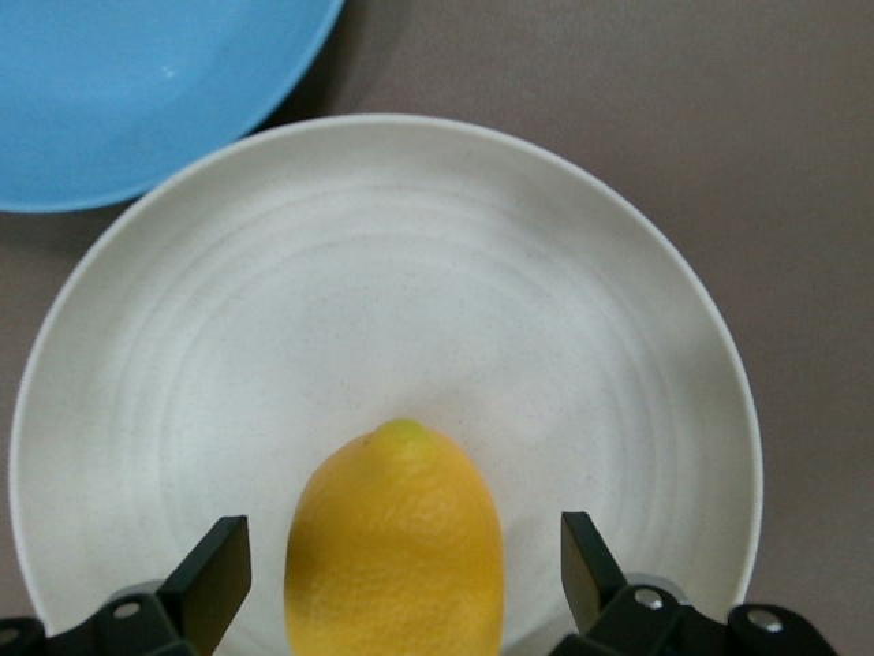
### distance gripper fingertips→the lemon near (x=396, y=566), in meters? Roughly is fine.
0.03 m

